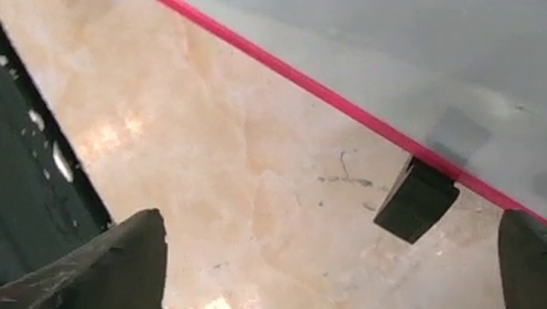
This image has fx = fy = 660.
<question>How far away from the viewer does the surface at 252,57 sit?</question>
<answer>20.9 centimeters</answer>
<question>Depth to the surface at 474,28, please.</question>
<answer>17.9 centimeters</answer>
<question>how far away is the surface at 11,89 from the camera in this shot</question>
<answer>25.0 centimeters</answer>
